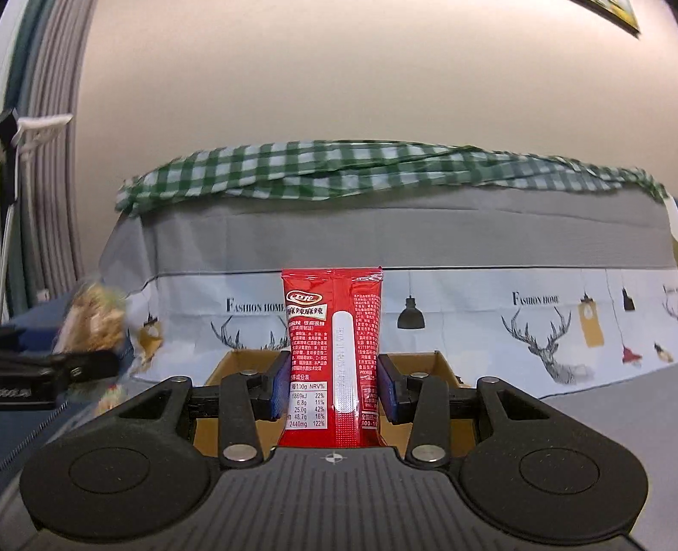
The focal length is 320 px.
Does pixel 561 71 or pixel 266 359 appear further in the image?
pixel 561 71

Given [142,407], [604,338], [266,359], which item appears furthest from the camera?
[604,338]

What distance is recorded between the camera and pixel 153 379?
1.621ft

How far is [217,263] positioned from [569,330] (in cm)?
78.3

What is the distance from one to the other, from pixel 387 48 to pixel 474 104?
276 millimetres

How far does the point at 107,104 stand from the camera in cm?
73.5

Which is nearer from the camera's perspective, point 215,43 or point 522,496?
point 522,496

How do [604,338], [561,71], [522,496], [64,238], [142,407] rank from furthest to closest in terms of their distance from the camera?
[64,238] > [561,71] > [604,338] > [142,407] > [522,496]

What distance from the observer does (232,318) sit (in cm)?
63.2

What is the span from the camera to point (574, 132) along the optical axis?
0.703 m

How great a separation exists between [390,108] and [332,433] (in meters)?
0.799

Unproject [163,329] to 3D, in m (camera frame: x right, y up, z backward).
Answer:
(-0.382, -0.115, -0.616)

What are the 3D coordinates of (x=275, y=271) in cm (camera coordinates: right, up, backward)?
(-12.8, 0.8, -64.3)

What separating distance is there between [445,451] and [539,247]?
2.352ft

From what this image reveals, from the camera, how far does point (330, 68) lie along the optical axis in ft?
2.352

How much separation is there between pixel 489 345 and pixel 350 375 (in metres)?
0.544

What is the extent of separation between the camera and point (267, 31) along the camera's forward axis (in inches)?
27.10

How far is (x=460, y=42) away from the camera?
67.9 centimetres

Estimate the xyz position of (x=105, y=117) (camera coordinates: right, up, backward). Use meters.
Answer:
(-0.764, 0.528, -0.747)

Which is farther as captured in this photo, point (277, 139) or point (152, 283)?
point (277, 139)

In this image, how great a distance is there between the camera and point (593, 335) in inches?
21.55

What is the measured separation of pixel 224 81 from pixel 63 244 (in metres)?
0.734

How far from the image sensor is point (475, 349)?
0.577 m
